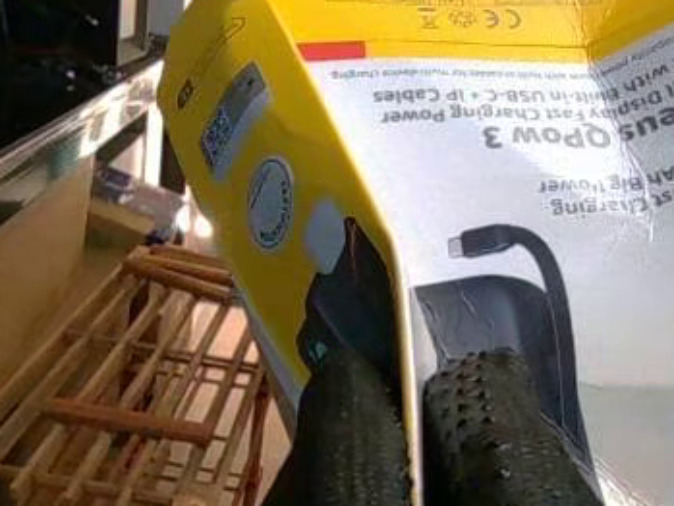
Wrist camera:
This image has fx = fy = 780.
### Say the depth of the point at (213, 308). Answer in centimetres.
106.8 cm.

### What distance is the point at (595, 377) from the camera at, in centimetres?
11.9 cm.

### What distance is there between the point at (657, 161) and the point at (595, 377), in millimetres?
44 mm.

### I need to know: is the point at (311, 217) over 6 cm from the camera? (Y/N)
Y.

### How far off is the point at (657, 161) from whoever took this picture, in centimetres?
13.8 cm.

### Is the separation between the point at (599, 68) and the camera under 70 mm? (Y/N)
N.

